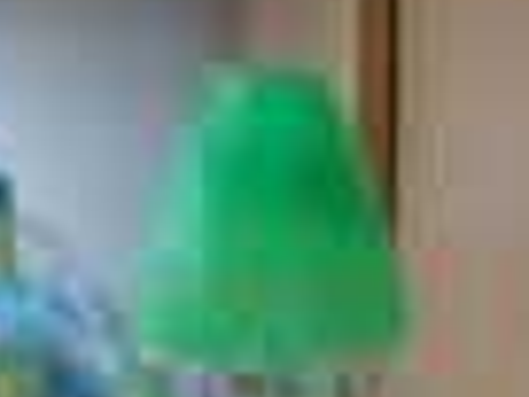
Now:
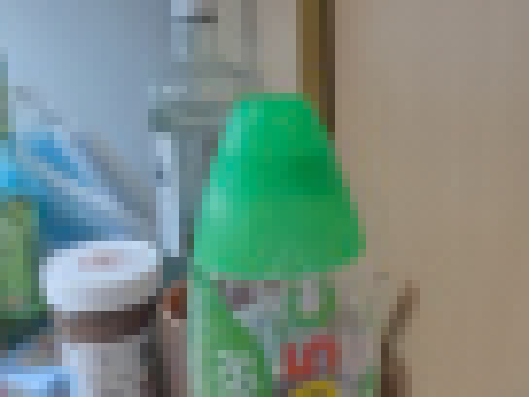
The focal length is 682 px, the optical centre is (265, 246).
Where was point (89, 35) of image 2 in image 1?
[129, 165]
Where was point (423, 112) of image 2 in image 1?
[510, 306]
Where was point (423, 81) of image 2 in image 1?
[513, 265]
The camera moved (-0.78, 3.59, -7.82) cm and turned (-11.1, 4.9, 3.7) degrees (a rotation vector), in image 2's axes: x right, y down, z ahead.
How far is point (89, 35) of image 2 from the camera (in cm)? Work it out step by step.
Match in image 1: (129, 165)
Lens distortion: too large to triangulate
Estimated depth ≈ 71.8 cm
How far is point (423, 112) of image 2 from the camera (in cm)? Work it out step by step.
Match in image 1: (510, 306)
Lens distortion: too large to triangulate
Estimated depth ≈ 33.2 cm
